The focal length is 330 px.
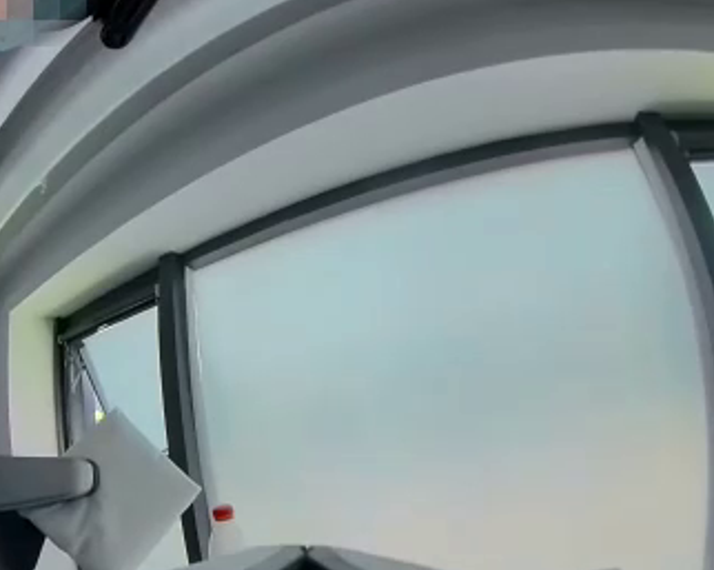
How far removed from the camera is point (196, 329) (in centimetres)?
117.0

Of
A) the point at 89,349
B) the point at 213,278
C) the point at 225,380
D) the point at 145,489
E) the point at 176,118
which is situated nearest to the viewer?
the point at 145,489

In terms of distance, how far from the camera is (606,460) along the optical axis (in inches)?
27.82

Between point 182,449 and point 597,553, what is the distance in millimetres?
1306

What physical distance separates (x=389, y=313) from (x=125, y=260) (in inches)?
39.28

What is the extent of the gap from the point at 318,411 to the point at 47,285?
1237mm

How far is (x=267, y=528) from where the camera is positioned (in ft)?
2.890

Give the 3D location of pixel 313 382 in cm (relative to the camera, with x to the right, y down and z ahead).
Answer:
(-13.0, 29.6, 98.9)

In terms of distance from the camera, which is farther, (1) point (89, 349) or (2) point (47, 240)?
(1) point (89, 349)

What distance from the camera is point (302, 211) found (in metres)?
1.092

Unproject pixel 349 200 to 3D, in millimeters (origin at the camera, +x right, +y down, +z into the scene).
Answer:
(-22, -263, 1075)

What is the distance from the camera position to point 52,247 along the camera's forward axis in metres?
1.092

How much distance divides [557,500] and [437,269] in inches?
28.03

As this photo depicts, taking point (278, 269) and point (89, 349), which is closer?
point (278, 269)

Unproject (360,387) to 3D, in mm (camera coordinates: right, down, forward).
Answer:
(14, 293, 946)

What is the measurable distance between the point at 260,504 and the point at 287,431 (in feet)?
0.922

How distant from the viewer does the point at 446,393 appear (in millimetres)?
877

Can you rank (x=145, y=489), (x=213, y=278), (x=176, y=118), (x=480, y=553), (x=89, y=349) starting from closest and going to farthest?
(x=145, y=489) → (x=480, y=553) → (x=176, y=118) → (x=213, y=278) → (x=89, y=349)

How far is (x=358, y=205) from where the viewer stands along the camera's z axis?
1.099 meters

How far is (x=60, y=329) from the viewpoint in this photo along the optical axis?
135.4 cm

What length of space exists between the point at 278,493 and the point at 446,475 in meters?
0.537

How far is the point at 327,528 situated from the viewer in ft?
2.740
